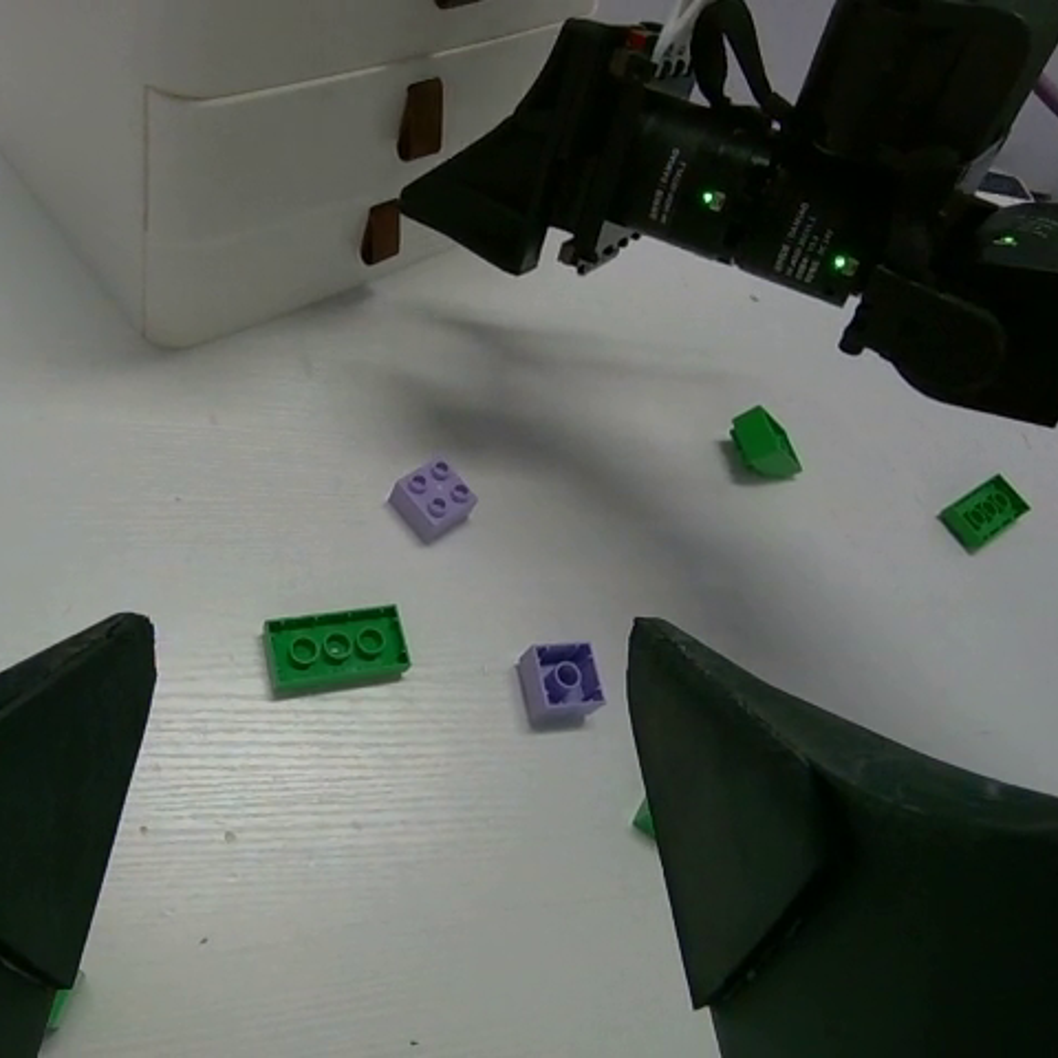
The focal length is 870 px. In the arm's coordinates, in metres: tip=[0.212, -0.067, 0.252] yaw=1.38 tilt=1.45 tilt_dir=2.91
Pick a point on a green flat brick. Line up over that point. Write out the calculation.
Green flat brick: pixel (333, 651)
Where the gripper would land: (228, 883)
Gap right in the image ≈ 0.036 m
Gap up in the image ≈ 0.103 m
Image right, in the arm's axes = (cos(yaw), sin(yaw)) = (cos(1.38), sin(1.38)) = (0.190, 0.982)
Image up, in the arm's axes = (-sin(yaw), cos(yaw)) = (-0.982, 0.190)
Move = gap right · image right + gap up · image up = 0.036 · (0.190, 0.982) + 0.103 · (-0.982, 0.190) = (-0.094, 0.055) m
New position = tip + move = (0.212, -0.067) + (-0.094, 0.055) = (0.118, -0.012) m
Length of the move = √((-0.094)² + 0.055²) = 0.109 m
Lined up already (within 0.02 m)? 0.109 ≥ 0.02, so no
